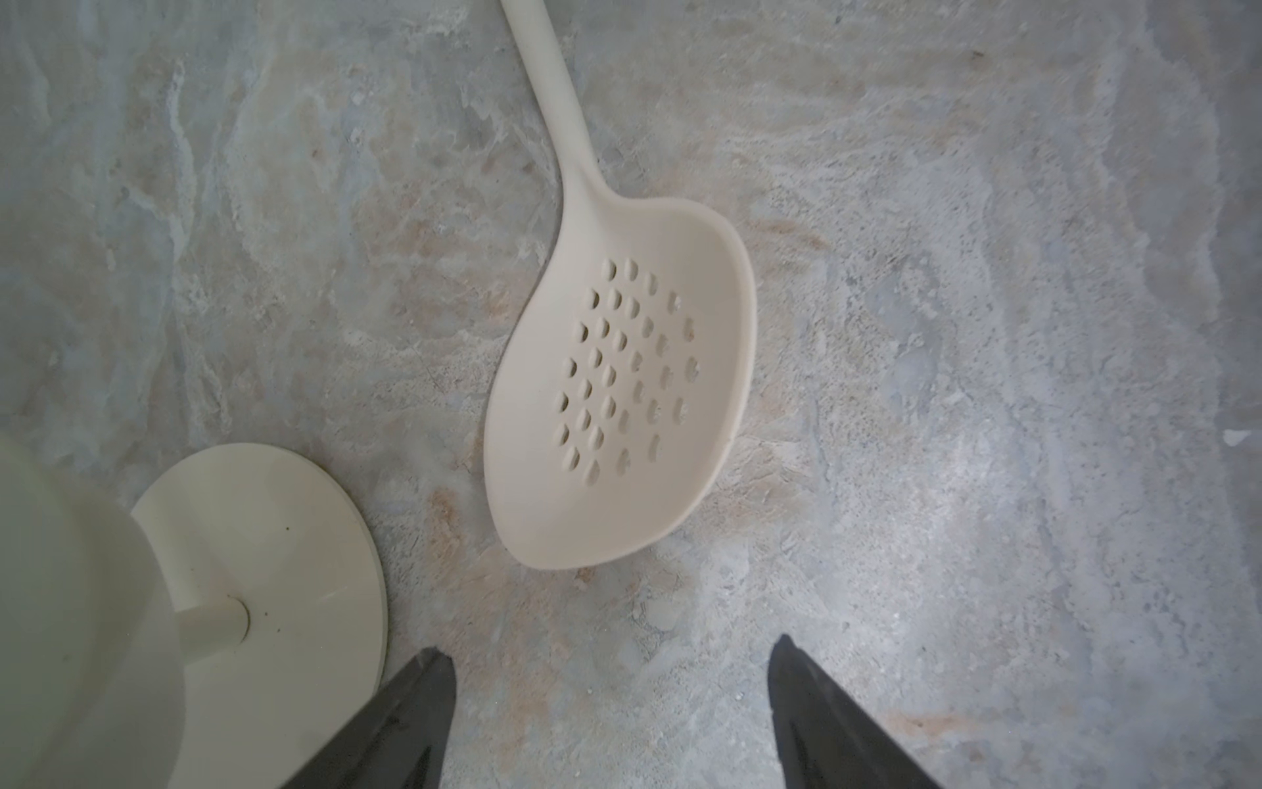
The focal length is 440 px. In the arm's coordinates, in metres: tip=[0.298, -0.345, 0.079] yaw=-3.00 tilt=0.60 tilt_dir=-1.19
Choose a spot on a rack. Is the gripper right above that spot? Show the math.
Rack: at (273, 533)
Going straight down, the gripper lands at: (643, 583)
Offset right in the image ≈ -0.148 m
Offset up in the image ≈ 0.014 m
Image right, in the arm's axes = (cos(yaw), sin(yaw)) = (cos(-3.00), sin(-3.00)) = (-0.990, -0.141)
Image up, in the arm's axes = (-sin(yaw), cos(yaw)) = (0.141, -0.990)
Move = offset right × image right + offset up × image up = -0.148 × (-0.990, -0.141) + 0.014 × (0.141, -0.990) = (0.148, 0.007) m
Target = tip + move = (0.298, -0.345) + (0.148, 0.007) = (0.446, -0.338) m
Length of the move = √(0.148² + 0.007²) = 0.148 m
Lined up (within 0.02 m)? 0.148 ≥ 0.02, so no
